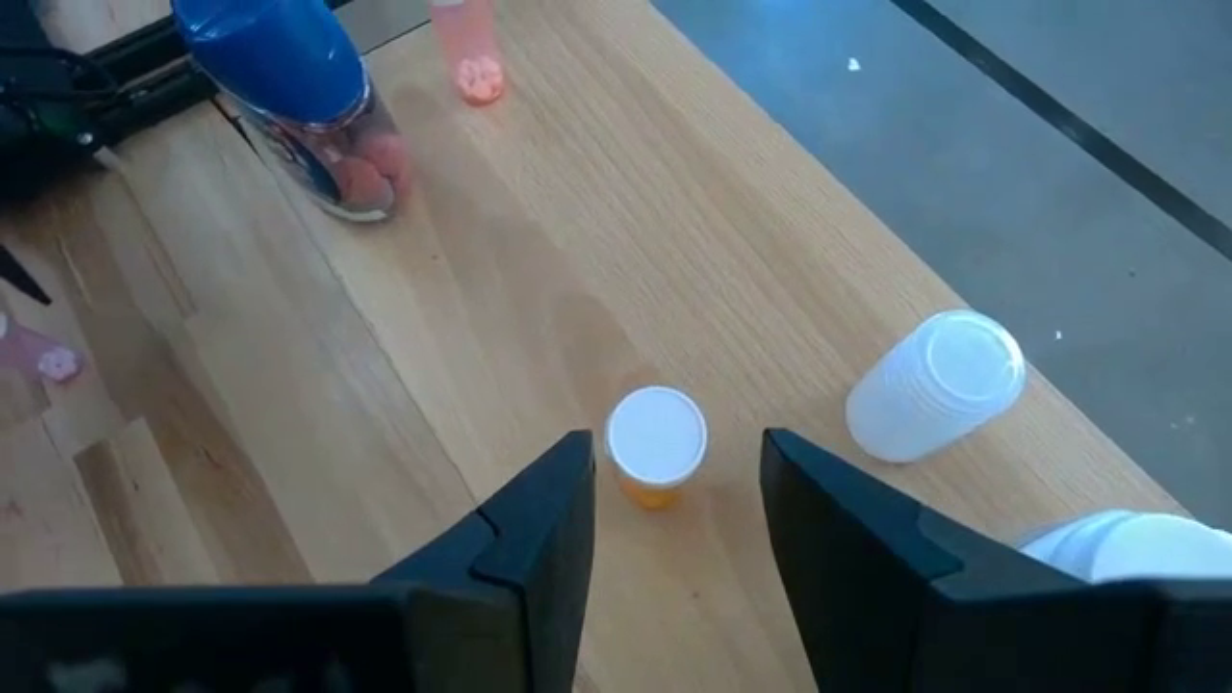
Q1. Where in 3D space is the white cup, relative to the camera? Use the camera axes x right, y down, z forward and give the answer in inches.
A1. (3.4, 0.4, 6.8)

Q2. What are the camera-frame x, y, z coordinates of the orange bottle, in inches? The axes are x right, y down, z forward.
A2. (0.3, 1.0, 6.4)

